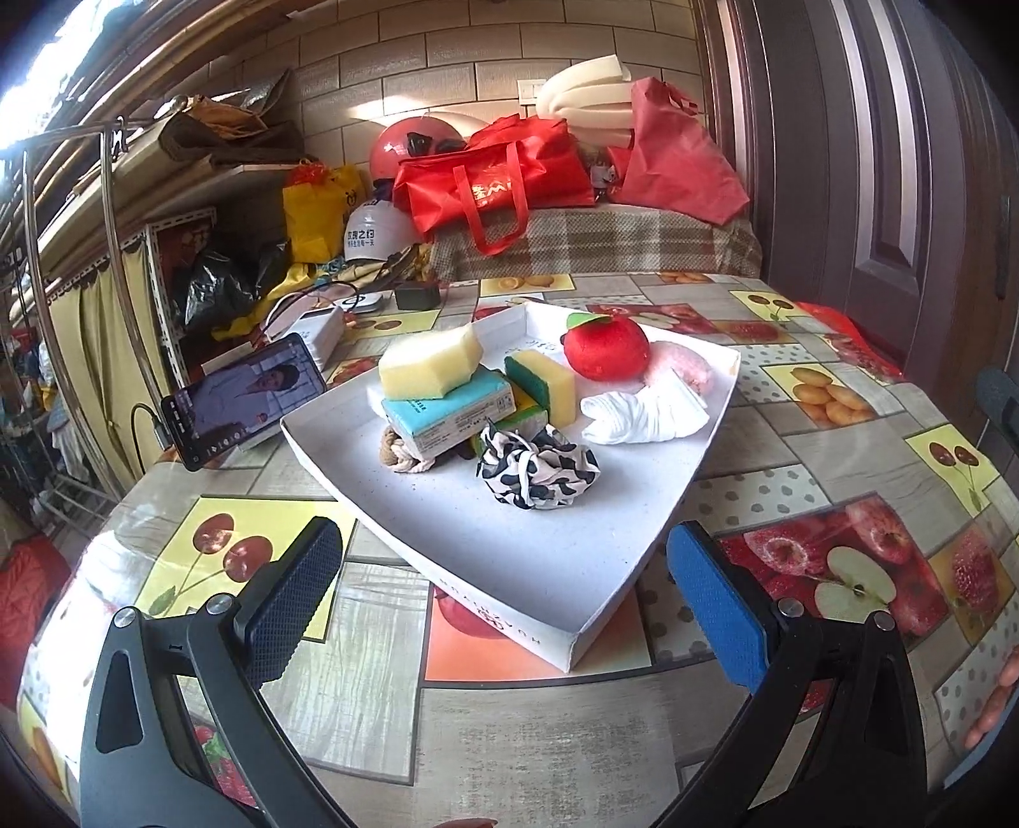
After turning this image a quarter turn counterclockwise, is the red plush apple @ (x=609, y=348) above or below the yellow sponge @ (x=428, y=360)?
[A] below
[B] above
B
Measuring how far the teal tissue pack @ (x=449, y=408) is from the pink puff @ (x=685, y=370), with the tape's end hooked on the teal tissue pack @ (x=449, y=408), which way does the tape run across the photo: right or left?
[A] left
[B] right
B
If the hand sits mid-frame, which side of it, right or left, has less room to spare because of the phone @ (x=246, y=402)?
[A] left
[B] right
A
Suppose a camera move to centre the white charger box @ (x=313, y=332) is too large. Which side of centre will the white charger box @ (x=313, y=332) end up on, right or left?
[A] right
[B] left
A
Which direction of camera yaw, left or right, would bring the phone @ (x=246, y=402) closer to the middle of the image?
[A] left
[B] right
A
